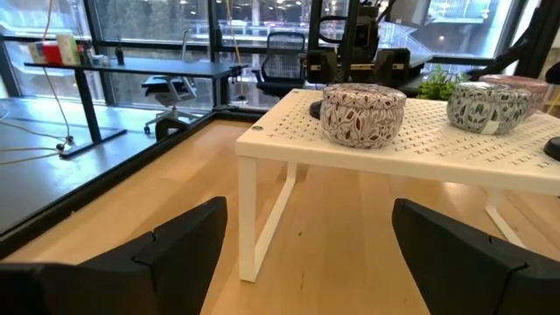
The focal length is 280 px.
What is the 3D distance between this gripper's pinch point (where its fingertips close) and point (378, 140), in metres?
0.121

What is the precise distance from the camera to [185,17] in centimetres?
324.0

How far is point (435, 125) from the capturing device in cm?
29.0

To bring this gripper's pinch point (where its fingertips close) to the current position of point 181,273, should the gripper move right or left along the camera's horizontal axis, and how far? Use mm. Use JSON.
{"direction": "left", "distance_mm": 36}

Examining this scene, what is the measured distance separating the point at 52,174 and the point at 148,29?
6.768 ft

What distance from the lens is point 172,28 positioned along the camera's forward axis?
10.846 ft

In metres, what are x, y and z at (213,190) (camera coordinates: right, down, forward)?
(-0.111, 0.048, 0.450)

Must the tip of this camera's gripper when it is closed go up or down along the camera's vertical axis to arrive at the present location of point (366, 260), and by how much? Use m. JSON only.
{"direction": "down", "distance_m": 0.098}

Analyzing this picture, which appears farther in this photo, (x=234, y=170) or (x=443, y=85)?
(x=443, y=85)

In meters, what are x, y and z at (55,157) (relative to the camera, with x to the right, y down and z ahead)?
(-1.961, -0.019, 2.416)

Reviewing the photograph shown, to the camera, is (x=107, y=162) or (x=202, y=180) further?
(x=107, y=162)

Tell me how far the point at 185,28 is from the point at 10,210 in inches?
97.66

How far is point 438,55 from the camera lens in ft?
10.142

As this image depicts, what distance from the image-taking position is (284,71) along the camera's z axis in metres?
3.268

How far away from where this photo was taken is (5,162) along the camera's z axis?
2288 millimetres

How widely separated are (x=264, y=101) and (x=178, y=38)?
1.276 metres

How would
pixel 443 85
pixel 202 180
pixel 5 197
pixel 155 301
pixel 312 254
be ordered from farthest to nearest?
1. pixel 5 197
2. pixel 443 85
3. pixel 202 180
4. pixel 312 254
5. pixel 155 301

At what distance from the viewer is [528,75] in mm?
605

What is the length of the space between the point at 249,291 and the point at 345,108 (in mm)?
199

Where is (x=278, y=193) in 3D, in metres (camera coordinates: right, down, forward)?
(-0.006, 0.054, 0.453)

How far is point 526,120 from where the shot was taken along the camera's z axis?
321 mm

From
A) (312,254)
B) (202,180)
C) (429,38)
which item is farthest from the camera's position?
(429,38)

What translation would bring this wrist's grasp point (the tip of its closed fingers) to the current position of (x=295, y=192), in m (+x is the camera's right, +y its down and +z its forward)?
(0.010, 0.033, 0.352)

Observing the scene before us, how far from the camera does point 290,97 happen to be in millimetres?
371

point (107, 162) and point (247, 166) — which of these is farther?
point (107, 162)

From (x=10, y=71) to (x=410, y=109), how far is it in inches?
195.51

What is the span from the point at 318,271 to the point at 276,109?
0.183m
